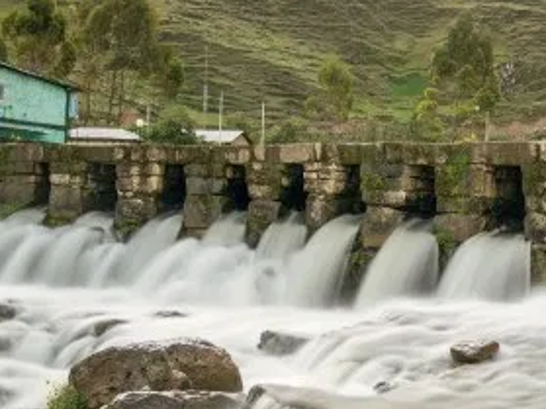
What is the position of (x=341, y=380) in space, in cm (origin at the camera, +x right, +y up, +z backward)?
(73, -184, -894)

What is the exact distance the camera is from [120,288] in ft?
52.8

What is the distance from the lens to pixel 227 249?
15.8m

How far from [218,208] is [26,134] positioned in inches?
1491

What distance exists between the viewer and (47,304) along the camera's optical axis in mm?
14423

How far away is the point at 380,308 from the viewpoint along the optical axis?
12.7m

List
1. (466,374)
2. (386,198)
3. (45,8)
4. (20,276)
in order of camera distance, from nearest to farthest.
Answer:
1. (466,374)
2. (386,198)
3. (20,276)
4. (45,8)

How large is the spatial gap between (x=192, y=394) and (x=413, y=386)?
200cm

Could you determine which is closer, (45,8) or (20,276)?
(20,276)

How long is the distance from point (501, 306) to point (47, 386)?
6009 mm

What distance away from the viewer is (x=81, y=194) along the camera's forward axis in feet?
61.9

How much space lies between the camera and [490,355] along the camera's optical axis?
8.65 m

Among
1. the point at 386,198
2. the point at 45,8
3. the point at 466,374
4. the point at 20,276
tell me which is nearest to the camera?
the point at 466,374

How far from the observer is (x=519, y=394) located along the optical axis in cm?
722

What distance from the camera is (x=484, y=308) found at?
11665mm

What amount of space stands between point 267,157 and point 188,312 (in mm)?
3683

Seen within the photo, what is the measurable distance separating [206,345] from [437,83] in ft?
203

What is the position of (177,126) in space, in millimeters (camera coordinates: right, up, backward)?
(-5923, 4922, -56235)

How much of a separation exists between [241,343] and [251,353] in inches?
24.0

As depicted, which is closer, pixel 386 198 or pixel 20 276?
pixel 386 198

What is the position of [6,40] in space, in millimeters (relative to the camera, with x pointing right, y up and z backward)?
(-18879, 11754, -65449)

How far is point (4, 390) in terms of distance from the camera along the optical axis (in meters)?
10.0
